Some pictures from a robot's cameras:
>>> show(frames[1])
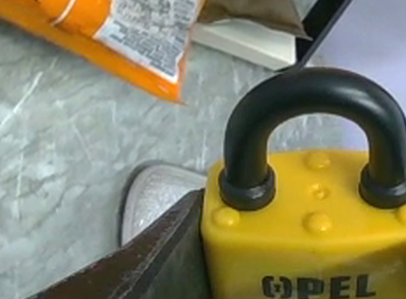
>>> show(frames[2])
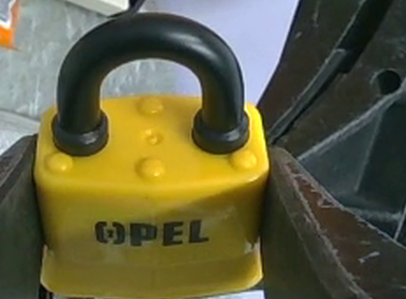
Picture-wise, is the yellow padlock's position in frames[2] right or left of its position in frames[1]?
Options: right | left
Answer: left
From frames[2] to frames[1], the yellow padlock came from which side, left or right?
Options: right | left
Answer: left
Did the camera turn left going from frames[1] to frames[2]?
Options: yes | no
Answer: no
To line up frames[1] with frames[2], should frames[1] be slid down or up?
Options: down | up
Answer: up
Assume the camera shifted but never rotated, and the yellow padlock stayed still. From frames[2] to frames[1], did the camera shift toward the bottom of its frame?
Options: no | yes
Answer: no
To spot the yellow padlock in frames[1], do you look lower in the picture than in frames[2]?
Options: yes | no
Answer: yes
